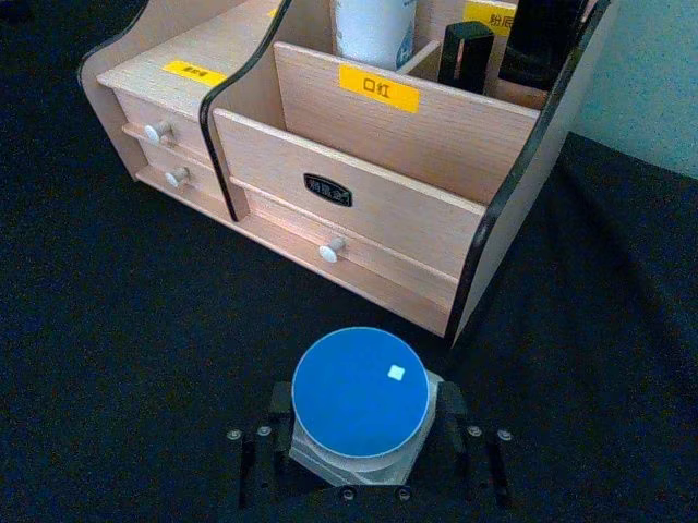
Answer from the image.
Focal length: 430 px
the surface at x=349, y=495 or the surface at x=582, y=281 farther away: the surface at x=582, y=281
black tabletop (x, y): x=108, y=360
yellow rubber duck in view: no
the tiered storage box at x=371, y=191 camera range: 20.7 cm
